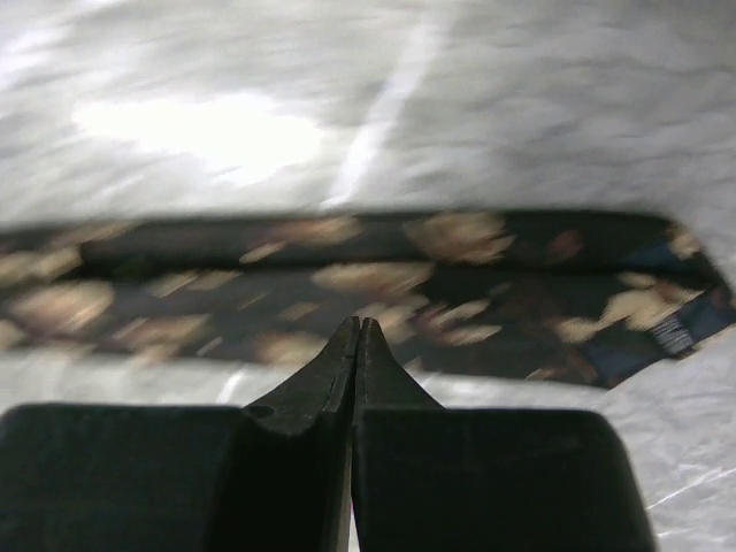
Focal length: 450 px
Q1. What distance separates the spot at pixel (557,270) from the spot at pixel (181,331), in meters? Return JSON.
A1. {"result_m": 0.147}

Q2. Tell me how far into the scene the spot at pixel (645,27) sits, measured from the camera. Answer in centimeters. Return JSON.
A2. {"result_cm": 11.7}

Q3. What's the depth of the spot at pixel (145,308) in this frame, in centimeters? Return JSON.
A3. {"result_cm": 17.7}

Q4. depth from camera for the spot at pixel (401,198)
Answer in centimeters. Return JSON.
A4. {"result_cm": 15.0}

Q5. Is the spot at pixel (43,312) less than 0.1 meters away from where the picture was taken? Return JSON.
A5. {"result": false}

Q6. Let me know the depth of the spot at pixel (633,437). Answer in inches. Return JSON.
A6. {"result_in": 8.3}

